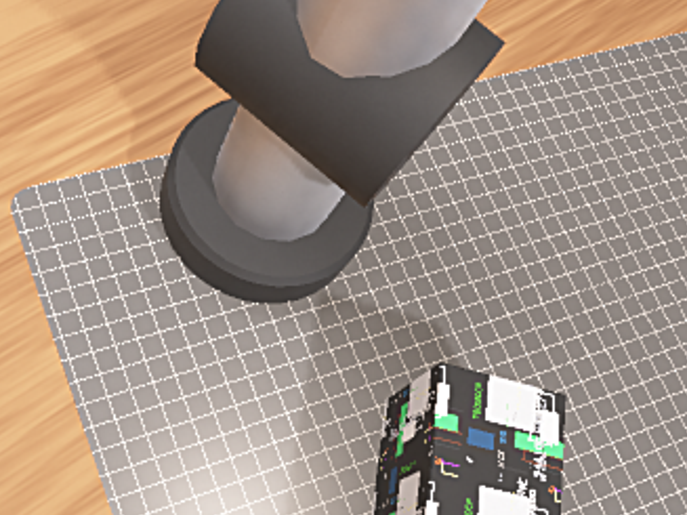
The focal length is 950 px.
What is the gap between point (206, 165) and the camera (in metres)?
0.524

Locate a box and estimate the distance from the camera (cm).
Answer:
(467,513), 45.1 cm

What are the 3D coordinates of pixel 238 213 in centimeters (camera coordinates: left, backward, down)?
(5.6, -50.6, -2.4)

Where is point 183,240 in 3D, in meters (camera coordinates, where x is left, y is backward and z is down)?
(0.087, -0.513, -0.009)

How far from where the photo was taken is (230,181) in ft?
1.622

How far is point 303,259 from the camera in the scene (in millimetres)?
521

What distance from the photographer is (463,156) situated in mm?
627

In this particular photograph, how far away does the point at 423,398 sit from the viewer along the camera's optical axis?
0.487 m

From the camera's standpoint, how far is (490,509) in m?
0.456

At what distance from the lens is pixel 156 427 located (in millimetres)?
492

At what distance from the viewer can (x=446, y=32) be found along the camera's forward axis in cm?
36.7
